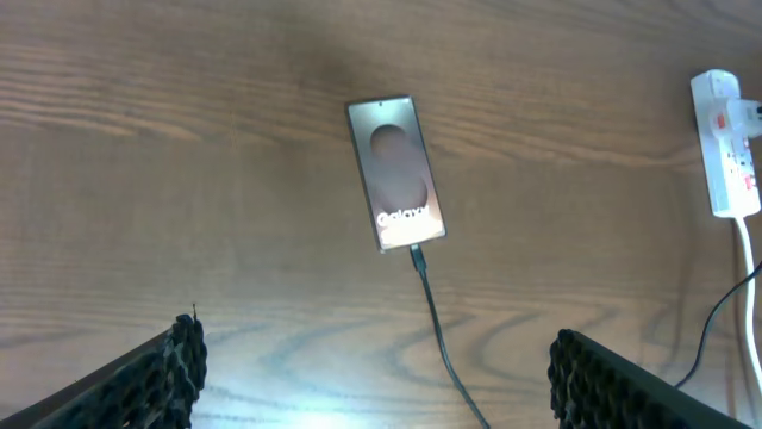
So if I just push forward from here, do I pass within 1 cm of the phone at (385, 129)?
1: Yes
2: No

2

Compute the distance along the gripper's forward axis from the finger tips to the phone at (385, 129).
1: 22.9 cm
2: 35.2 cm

2

